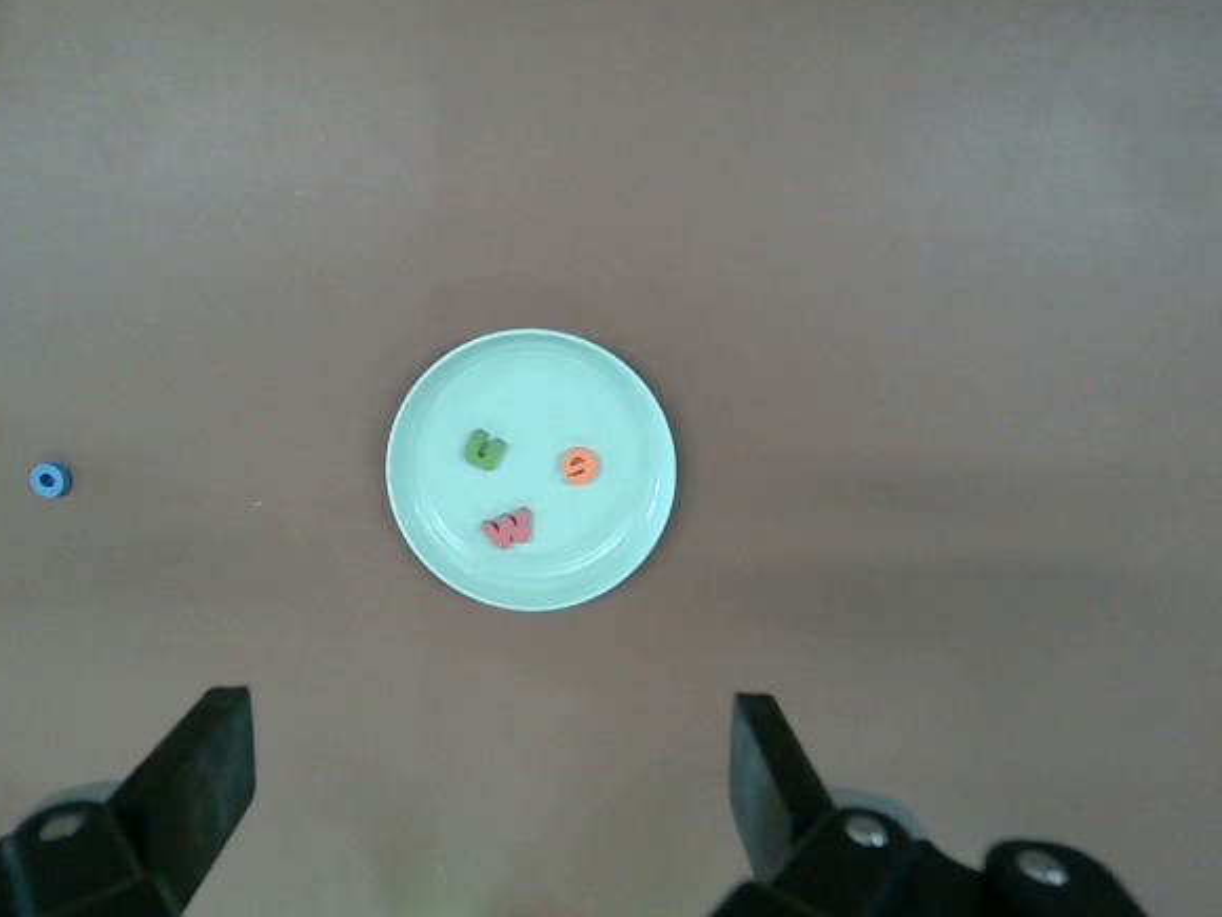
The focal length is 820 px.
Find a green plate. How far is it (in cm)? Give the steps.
Location: (601, 391)
Edges: (386, 471), (675, 471)
Size in the image = 675 − 386 = 289 px
Real size ≈ 19.8 cm
Distance = focal length × real size ÷ size in the image = 820 × 19.8 ÷ 289 = 56.2 cm
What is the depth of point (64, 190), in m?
0.559
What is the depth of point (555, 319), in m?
0.561
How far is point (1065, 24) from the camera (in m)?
0.515
